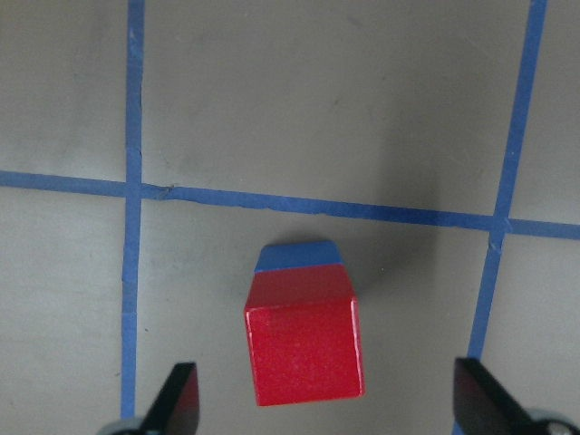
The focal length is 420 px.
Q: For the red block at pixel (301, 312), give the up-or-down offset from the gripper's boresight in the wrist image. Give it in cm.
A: 1.5 cm up
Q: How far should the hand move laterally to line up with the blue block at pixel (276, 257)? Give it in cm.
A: 2.1 cm left
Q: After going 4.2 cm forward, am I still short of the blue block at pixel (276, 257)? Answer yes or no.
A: yes
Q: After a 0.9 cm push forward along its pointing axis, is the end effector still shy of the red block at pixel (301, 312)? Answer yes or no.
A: yes
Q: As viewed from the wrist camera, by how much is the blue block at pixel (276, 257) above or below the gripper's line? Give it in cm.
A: 2.4 cm up
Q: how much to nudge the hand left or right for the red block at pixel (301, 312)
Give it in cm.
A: 0.8 cm left
